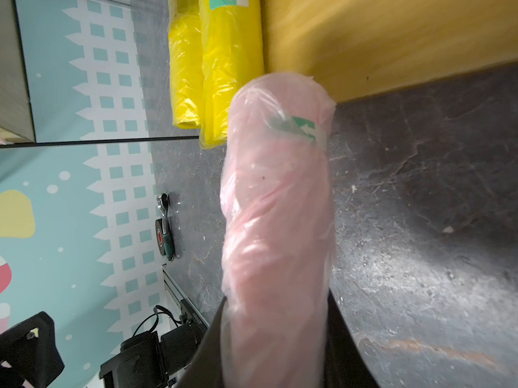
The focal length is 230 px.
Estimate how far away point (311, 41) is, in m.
0.155
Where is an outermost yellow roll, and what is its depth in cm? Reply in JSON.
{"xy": [229, 2], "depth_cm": 16.1}
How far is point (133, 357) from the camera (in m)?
0.372
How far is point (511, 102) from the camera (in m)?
0.090
